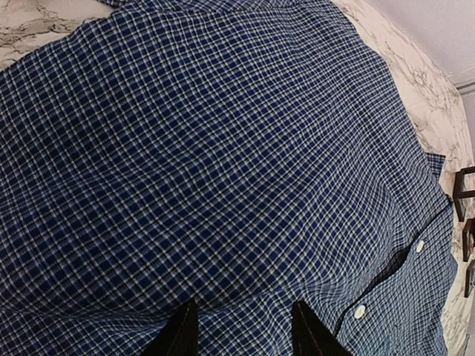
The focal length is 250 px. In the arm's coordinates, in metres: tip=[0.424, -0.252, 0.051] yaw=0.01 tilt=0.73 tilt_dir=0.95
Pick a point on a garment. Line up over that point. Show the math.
Garment: at (218, 152)
Spot straight below the gripper: (233, 304)
Gap right in the picture ≈ 0.003 m
Gap up in the picture ≈ 0.075 m
Picture right, in the arm's axes = (cos(yaw), sin(yaw)) = (cos(0.01), sin(0.01)) = (1.000, 0.010)
Picture up, in the arm's axes = (-sin(yaw), cos(yaw)) = (-0.010, 1.000)
Move = gap right × picture right + gap up × picture up = 0.003 × (1.000, 0.010) + 0.075 × (-0.010, 1.000) = (0.002, 0.075) m
Target = tip + move = (0.424, -0.252) + (0.002, 0.075) = (0.426, -0.177) m
Distance to move = √(0.002² + 0.075²) = 0.075 m
Lined up to begin with (within 0.02 m)? 0.075 ≥ 0.02, so no
